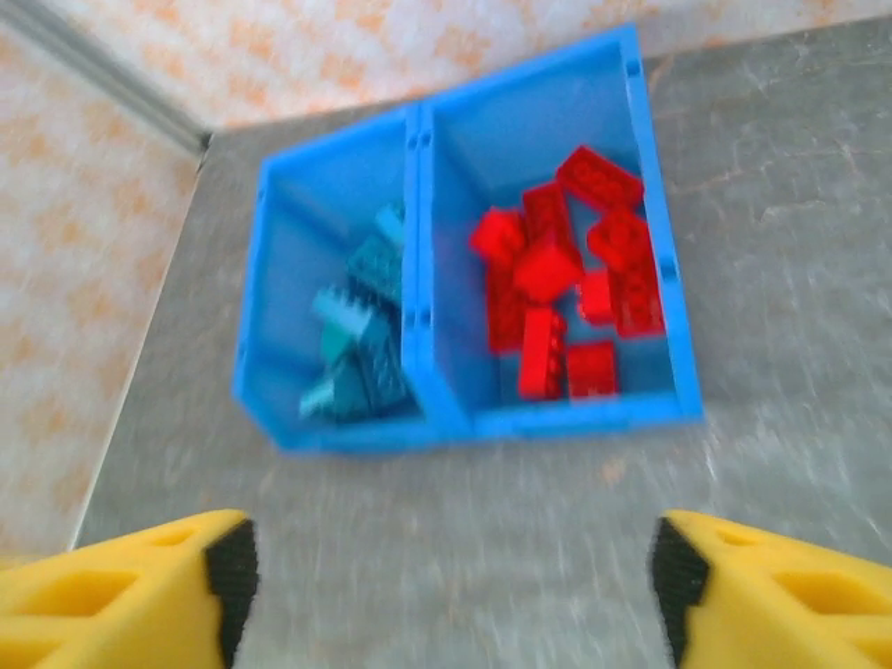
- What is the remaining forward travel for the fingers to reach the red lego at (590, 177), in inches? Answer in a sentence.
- The remaining forward travel before the fingers are even with the red lego at (590, 177) is 14.1 in.
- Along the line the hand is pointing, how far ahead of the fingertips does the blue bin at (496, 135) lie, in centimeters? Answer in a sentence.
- In the pointing direction, the distance still to close between the jaws and the blue bin at (496, 135) is 36.9 cm.
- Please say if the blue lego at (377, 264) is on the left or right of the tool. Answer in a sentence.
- To line up with the blue lego at (377, 264), the gripper must shift left.
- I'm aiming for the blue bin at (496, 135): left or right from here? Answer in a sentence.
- To reach the blue bin at (496, 135), the hand has to go right.
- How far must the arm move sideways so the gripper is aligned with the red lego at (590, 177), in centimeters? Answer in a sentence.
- To be in line with the red lego at (590, 177), the fingertips should slide 10.6 cm to the right.
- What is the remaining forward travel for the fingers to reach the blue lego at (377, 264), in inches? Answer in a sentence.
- The approach-axis offset between the TCP and the blue lego at (377, 264) is 14.3 in.
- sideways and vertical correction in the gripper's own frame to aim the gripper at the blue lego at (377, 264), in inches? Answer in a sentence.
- To line the gripper up with the blue lego at (377, 264) in its own frame, it should move 2.5 in to the left and 3.0 in down.
